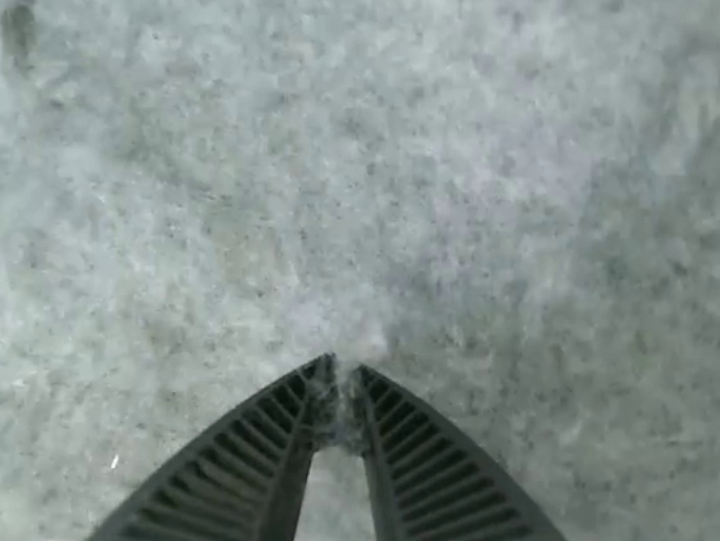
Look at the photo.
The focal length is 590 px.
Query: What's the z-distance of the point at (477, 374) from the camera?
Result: 5.3 inches
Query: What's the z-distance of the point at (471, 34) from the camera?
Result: 5.7 inches
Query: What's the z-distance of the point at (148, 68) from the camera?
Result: 6.1 inches
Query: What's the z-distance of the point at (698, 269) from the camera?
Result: 5.1 inches
